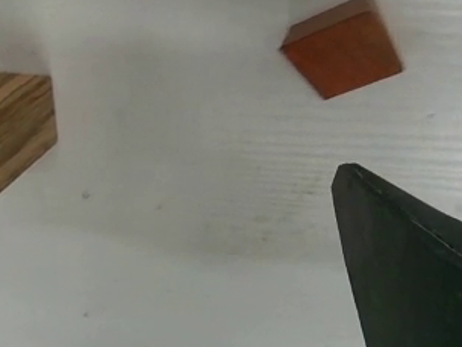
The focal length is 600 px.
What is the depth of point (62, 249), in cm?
26.7
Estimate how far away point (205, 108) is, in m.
0.223
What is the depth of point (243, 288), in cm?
24.7
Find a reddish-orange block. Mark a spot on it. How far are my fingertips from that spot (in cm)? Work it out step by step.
Where the fingertips would meet: pixel (160, 179), depth ≈ 14.9 cm
Reddish-orange block: pixel (341, 50), depth ≈ 18.3 cm
Ahead = object depth - fingertip depth = 18.3 - 14.9 = 3.4 cm
Right of the fingertips ≈ 5.4 cm
Down from the fingertips ≈ -3.5 cm
Distance = √(ahead² + right² + down²) = √(3.4² + 5.4² + (-3.5)²) = 7.3 cm
